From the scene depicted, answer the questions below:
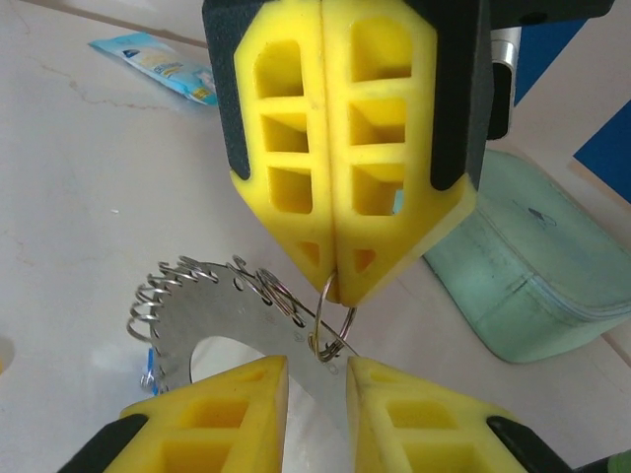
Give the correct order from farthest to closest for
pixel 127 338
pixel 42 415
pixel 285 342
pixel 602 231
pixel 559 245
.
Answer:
pixel 602 231 > pixel 559 245 > pixel 127 338 > pixel 42 415 > pixel 285 342

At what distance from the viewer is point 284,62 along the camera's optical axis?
0.074 metres

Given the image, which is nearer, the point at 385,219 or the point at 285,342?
the point at 385,219

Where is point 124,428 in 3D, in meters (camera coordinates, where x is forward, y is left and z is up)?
(0.060, 0.030, -0.030)

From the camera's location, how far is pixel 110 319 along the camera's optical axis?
24.6cm

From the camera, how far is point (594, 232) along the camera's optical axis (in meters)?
0.470

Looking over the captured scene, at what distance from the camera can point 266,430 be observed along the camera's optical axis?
0.202ft

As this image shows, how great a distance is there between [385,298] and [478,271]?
3.87 inches

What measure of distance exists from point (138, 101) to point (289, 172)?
1.345 ft

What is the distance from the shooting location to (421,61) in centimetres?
6.1

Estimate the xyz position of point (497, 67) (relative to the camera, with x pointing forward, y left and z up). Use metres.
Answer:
(0.126, -0.060, 0.055)

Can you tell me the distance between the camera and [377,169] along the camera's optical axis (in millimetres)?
74

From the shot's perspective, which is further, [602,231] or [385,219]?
[602,231]

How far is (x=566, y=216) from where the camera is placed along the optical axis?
476mm

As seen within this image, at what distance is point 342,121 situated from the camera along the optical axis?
0.070 metres

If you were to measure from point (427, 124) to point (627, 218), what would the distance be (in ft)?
1.928

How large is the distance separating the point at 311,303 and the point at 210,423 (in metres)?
0.254

